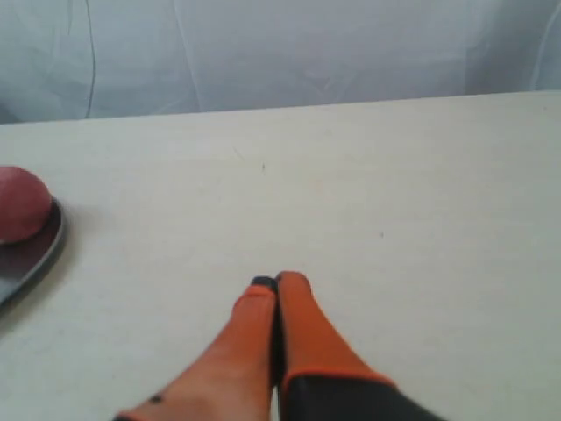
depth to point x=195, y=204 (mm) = 467
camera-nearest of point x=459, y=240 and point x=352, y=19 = point x=459, y=240
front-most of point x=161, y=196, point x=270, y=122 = point x=161, y=196
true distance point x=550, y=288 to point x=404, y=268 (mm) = 104
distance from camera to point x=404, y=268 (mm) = 356
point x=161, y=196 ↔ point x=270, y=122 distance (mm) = 206
